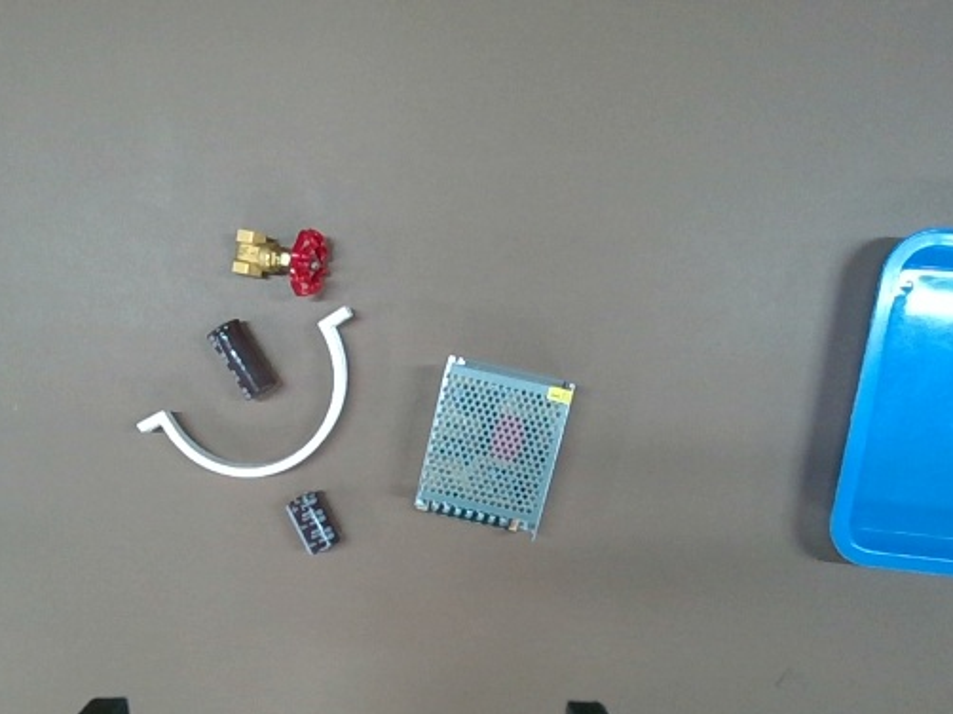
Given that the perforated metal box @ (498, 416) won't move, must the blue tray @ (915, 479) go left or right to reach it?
left
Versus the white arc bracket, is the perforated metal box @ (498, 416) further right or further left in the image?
right
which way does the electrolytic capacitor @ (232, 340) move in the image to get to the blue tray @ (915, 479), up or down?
down
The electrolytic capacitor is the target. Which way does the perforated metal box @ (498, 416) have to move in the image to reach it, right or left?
left
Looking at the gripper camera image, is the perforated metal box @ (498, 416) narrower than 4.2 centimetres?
no
